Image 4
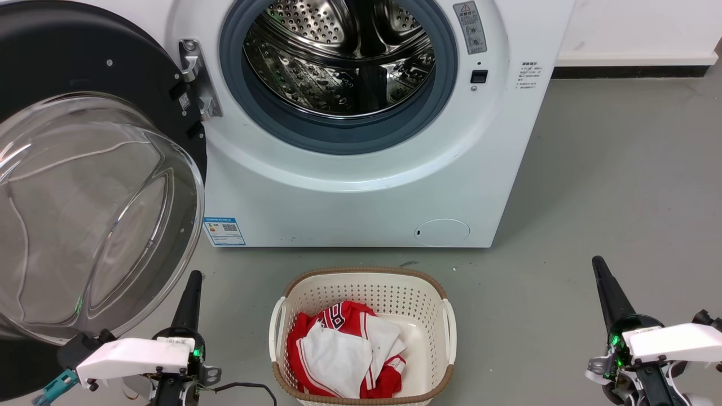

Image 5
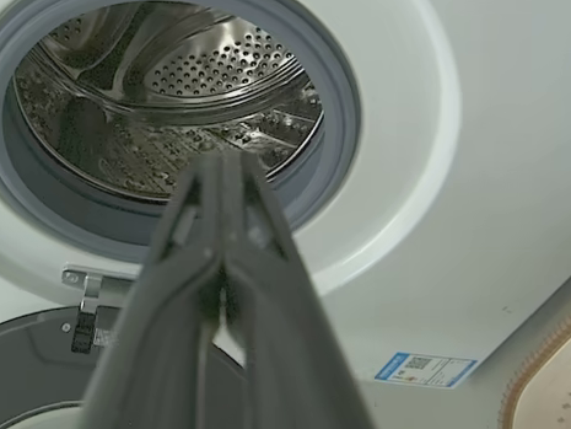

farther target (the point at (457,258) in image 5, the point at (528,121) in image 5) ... The point at (457,258) in image 5
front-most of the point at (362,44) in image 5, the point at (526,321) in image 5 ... The point at (362,44) in image 5
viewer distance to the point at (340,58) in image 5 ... 18.9 inches
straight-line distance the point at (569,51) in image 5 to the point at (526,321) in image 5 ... 16.0 inches
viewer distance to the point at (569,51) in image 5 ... 18.6 inches
